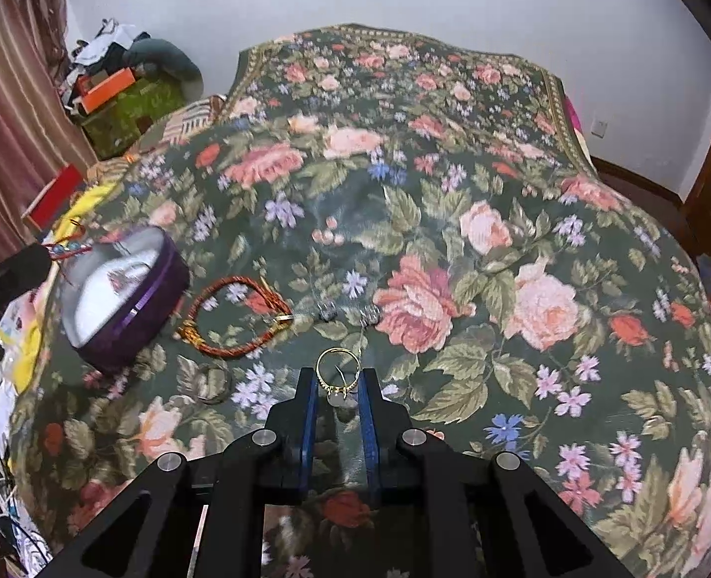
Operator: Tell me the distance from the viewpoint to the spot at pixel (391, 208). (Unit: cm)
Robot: Approximately 18.6cm.
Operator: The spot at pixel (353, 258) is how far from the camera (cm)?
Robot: Approximately 17.9cm.
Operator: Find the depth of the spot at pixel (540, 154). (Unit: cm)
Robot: Approximately 41.5cm.
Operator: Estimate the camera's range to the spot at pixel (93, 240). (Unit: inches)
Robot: Approximately 8.4in.
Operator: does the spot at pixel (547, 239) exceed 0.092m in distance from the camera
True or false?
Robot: True.
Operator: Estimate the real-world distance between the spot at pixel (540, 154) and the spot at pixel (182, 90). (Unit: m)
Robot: Approximately 1.768m.
